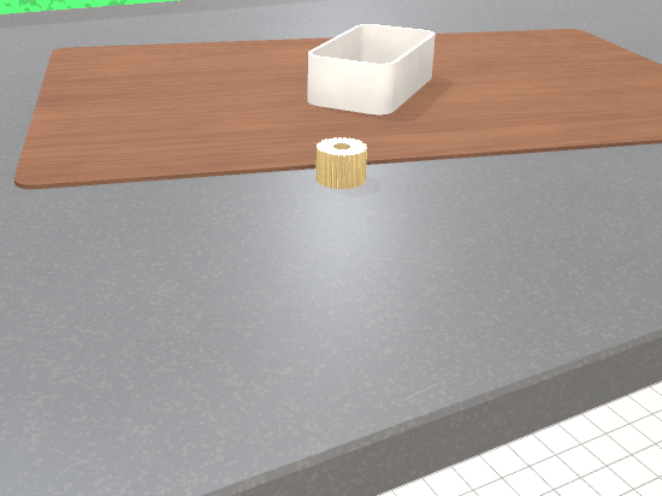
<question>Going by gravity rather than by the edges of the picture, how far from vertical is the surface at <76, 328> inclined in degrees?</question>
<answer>90</answer>
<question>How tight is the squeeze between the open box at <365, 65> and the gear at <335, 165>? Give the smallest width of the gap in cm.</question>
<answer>9.4</answer>
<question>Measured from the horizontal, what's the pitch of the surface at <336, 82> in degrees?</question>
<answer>90</answer>
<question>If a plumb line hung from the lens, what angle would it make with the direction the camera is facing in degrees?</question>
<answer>62</answer>
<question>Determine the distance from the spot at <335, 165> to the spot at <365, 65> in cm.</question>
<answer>12.3</answer>
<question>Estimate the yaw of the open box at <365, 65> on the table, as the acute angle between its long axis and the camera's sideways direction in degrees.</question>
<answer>67</answer>
